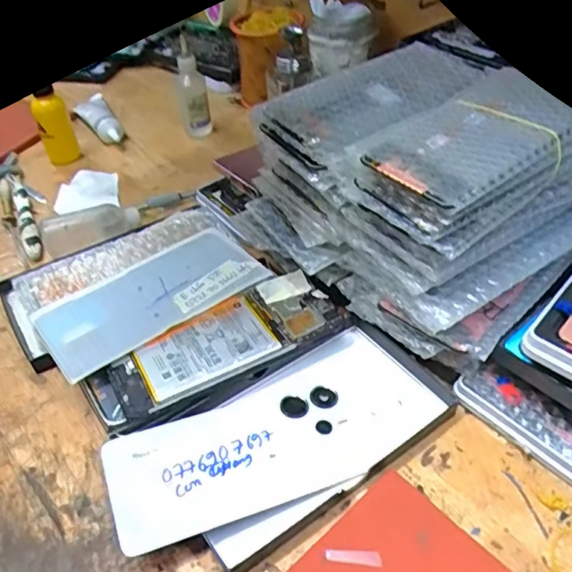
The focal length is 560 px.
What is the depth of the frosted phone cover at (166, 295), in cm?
43.0
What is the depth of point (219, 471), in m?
0.338
